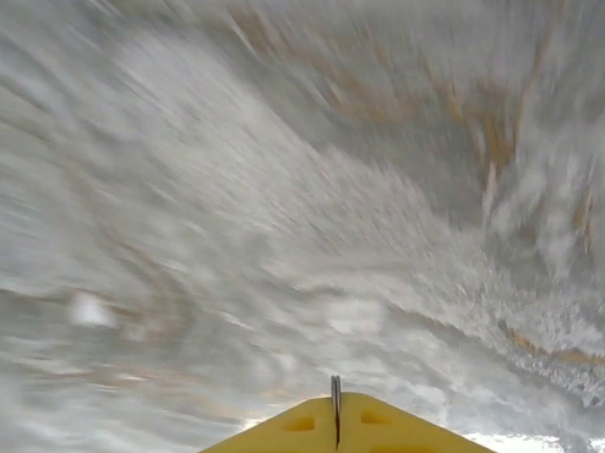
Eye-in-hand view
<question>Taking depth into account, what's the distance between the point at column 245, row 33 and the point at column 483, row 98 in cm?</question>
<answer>~9.6 cm</answer>
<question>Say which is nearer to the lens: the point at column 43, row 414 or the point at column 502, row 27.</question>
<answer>the point at column 502, row 27</answer>
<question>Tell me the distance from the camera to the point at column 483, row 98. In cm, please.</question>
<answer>~16.4 cm</answer>
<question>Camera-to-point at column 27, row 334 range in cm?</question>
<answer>~25.4 cm</answer>
